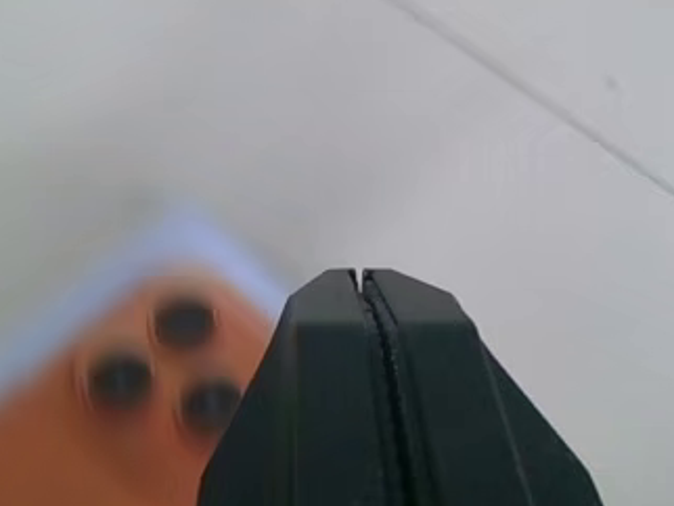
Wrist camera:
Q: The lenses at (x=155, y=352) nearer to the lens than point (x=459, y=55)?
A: Yes.
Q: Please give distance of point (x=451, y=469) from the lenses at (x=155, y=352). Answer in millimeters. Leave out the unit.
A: 149
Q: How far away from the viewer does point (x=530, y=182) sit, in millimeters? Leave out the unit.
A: 274
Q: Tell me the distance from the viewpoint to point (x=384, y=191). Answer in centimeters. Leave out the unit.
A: 25.5
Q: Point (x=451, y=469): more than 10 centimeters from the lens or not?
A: No.
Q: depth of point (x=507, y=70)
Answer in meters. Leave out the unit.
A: 0.299
